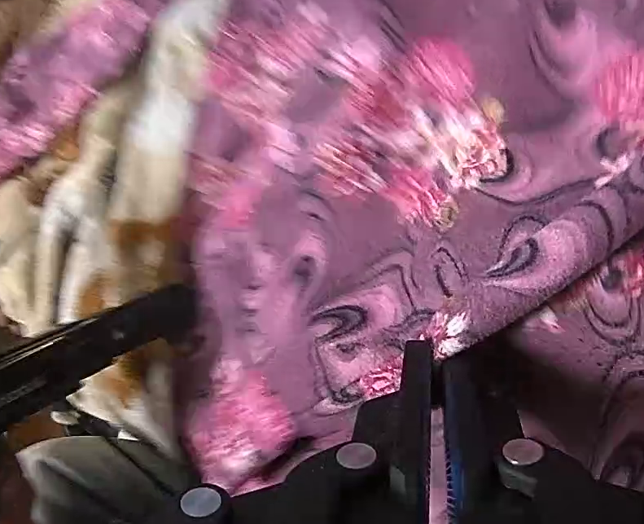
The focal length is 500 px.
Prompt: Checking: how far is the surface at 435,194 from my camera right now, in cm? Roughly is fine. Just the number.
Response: 13

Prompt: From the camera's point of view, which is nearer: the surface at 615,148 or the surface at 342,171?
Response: surface at 615,148

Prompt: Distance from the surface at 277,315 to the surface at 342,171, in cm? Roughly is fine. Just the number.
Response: 5

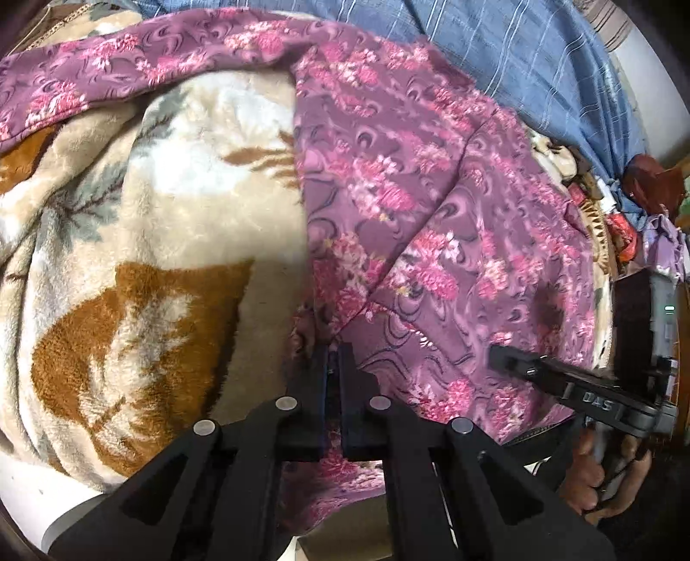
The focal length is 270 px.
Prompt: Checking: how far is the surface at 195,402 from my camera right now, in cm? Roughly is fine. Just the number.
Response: 10

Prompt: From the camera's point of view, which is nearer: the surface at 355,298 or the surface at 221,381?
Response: surface at 221,381

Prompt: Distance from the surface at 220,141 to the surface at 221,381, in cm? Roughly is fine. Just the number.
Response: 14

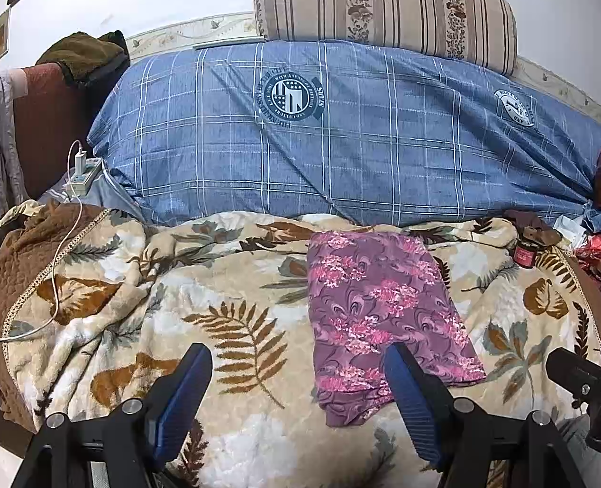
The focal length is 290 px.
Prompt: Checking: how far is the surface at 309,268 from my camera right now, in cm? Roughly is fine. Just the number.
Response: 43

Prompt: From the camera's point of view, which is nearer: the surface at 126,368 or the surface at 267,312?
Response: surface at 126,368

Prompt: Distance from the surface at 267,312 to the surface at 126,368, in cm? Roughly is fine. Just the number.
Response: 21

